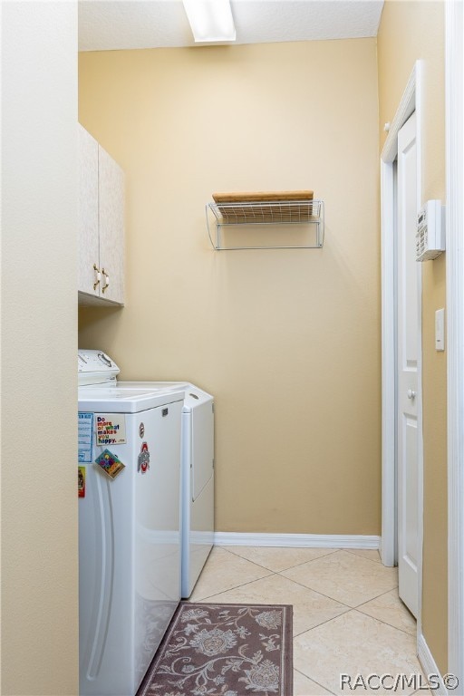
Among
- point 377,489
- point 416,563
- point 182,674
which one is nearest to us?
point 182,674

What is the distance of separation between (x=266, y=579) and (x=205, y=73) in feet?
9.05

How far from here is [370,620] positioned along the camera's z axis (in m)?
2.05

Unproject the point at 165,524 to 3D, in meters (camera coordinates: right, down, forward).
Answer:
(-0.25, 0.65, 1.91)

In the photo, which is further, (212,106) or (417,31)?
(212,106)

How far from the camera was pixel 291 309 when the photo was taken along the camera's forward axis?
2945 millimetres

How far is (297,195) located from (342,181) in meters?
0.45

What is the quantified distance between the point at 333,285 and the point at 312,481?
43.7 inches

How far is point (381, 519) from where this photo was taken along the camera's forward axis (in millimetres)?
2861

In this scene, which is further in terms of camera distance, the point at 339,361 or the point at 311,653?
the point at 339,361

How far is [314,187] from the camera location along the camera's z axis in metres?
2.94

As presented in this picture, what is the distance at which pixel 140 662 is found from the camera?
160 centimetres

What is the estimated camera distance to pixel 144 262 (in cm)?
303

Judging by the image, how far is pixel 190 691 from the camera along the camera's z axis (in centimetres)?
162

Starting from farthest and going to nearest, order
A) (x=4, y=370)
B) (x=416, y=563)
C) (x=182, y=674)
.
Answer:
1. (x=416, y=563)
2. (x=182, y=674)
3. (x=4, y=370)

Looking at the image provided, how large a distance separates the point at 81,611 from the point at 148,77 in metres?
2.79

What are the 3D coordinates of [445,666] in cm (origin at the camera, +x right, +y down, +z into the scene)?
(61, 91, 147)

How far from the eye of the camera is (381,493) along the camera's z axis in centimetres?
278

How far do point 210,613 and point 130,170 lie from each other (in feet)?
7.78

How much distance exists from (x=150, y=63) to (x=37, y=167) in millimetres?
2358

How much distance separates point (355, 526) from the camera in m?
2.89

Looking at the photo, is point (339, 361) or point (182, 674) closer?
point (182, 674)

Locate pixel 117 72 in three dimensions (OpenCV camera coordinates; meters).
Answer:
(-0.67, -1.62, 3.04)
